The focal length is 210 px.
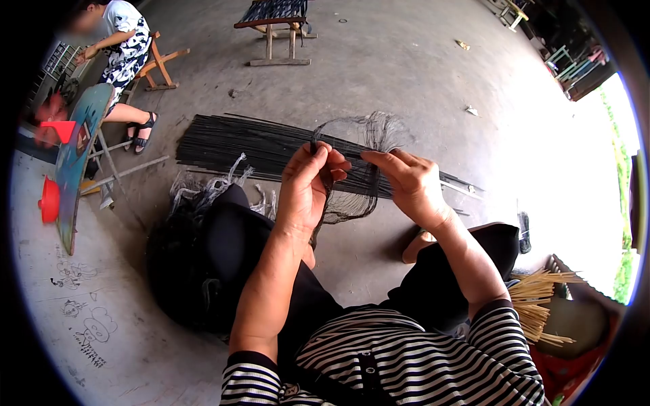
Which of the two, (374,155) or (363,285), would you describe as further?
(363,285)

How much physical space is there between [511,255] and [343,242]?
0.540m

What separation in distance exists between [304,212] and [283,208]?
2.9 cm

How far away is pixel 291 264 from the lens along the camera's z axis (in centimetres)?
28.9

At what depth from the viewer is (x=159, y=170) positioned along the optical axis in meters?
0.756

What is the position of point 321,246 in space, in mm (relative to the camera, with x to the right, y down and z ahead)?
(-19, 156, 733)

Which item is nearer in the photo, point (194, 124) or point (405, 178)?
point (405, 178)

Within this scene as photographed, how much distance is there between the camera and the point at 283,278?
28.6cm

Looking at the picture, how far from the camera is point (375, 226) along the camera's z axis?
2.463 feet

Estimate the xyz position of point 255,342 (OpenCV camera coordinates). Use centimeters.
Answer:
(-10.7, 20.9, 24.7)

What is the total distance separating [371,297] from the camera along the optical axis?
2.313 ft

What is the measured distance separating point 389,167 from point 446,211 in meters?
0.105

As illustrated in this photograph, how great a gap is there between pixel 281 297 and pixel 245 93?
0.880m

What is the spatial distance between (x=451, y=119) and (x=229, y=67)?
3.755 feet

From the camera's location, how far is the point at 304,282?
1.340ft

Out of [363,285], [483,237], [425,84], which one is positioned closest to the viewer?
[483,237]

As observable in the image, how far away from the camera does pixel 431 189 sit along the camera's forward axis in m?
0.248

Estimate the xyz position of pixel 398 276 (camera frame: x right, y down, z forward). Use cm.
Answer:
(27.1, 28.0, 72.7)

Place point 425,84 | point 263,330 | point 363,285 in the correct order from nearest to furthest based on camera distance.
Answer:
point 263,330 < point 363,285 < point 425,84

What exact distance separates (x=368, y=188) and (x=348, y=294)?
21.21 inches

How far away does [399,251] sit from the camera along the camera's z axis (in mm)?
742

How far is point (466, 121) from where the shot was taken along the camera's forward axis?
2.681 feet

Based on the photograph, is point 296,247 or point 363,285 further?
point 363,285
